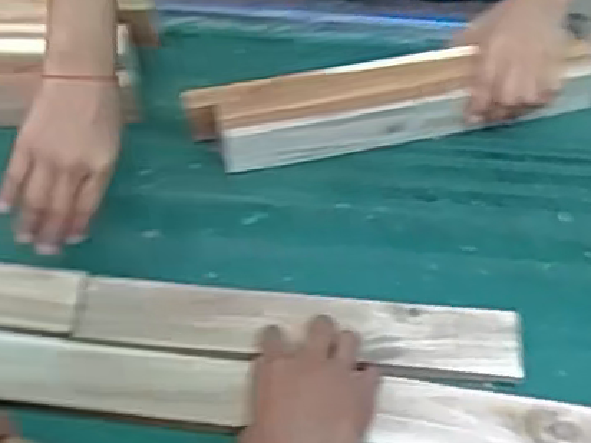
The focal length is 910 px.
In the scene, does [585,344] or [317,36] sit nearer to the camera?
[585,344]

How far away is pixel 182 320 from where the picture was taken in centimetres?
75.5

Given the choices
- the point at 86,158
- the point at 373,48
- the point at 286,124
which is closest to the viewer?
the point at 86,158

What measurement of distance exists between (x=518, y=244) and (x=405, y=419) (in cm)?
20.1

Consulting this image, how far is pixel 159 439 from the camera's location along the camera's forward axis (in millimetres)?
718

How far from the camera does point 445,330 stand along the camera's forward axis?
2.423 ft

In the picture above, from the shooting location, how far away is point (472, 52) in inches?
33.24

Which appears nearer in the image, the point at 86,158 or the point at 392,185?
the point at 86,158

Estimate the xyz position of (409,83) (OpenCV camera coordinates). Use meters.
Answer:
(0.104, -0.126, 0.826)

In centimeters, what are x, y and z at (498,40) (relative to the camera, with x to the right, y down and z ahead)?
(19.4, -17.4, 86.0)

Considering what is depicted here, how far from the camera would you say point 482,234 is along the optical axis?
808mm

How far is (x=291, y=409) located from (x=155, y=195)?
0.28 m

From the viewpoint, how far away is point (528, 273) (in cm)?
77.9

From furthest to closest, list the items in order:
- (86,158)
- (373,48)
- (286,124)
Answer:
(373,48)
(286,124)
(86,158)

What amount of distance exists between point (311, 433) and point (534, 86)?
395 mm

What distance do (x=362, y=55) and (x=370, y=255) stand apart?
0.22 metres

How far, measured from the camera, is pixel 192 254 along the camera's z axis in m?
0.80

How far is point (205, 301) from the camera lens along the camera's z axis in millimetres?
762

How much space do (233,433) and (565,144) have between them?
41.8cm

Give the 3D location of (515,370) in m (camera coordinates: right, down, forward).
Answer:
(0.175, 0.119, 0.714)

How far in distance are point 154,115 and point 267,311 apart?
267 millimetres

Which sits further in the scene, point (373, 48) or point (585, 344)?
point (373, 48)

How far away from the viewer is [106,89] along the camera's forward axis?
28.09 inches
